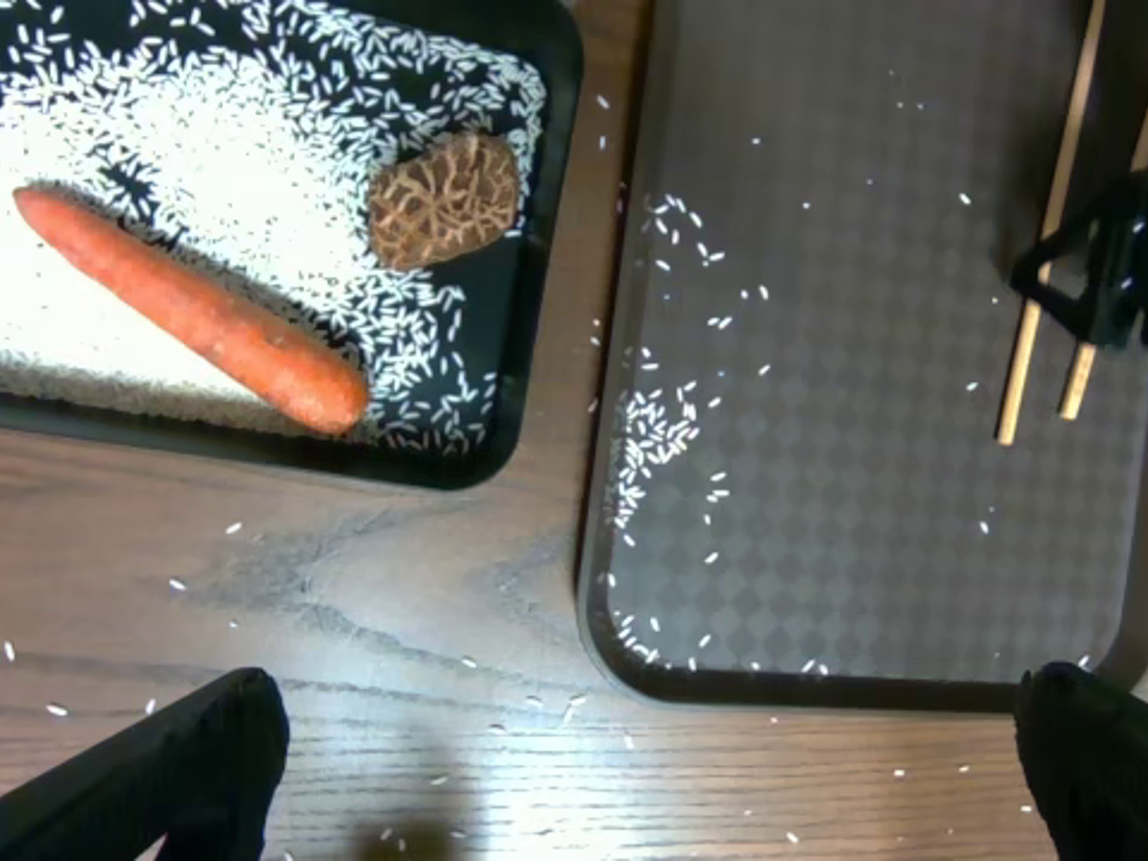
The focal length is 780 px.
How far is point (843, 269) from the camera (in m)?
0.35
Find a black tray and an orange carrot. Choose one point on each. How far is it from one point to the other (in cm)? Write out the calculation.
Black tray: at (864, 608), depth ≈ 36.3 cm
Orange carrot: at (283, 367), depth ≈ 27.5 cm
Gap in the image plane ≈ 25.3 cm
Depth gap = 36.3 − 27.5 = 8.8 cm
Total distance = √(gap in the image plane² + depth gap²) = √(25.3² + 8.8²) = 26.8 cm
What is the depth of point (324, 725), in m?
0.31
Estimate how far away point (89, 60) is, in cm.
27.9
